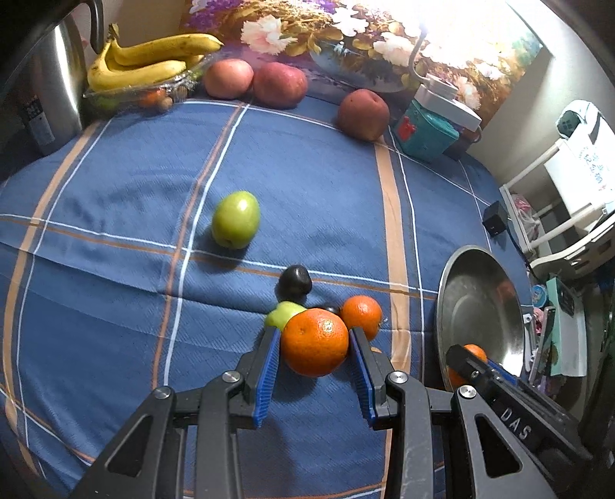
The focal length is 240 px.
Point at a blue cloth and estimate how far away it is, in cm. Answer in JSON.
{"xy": [120, 295], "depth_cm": 14.8}
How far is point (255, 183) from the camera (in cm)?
22.4
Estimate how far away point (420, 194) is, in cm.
30.0
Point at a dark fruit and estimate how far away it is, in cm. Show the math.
Position in the image: (295, 281)
Edge pixels: (278, 280), (311, 280)
Size in the image = 311 - 278 = 33 px
Actual size ≈ 2.6 cm
Distance = focal length * actual size / size in the image = 240 * 2.6 / 33 = 18.9 cm
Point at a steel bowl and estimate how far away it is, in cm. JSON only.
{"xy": [479, 309], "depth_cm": 27.2}
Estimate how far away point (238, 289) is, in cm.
18.3
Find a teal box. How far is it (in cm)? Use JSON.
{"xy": [423, 134], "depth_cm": 29.2}
